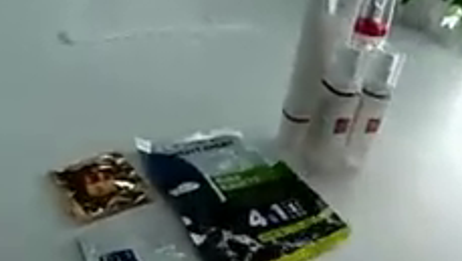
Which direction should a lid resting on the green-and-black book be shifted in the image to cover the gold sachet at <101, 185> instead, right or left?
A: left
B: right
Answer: A
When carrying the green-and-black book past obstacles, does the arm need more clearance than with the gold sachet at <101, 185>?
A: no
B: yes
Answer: B
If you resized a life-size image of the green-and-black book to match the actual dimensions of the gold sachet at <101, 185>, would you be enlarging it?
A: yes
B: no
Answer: B
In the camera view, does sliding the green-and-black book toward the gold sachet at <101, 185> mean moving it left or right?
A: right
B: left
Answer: B
